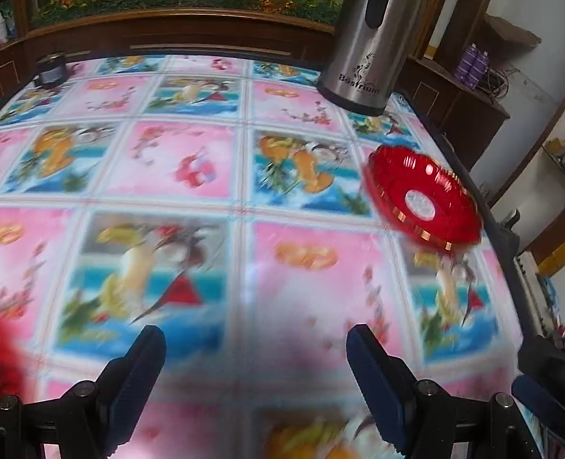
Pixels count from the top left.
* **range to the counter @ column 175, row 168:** 28 cm
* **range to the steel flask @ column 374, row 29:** 34 cm
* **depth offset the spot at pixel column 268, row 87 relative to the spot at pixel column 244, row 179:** 15 cm
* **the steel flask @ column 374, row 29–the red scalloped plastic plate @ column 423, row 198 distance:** 25 cm
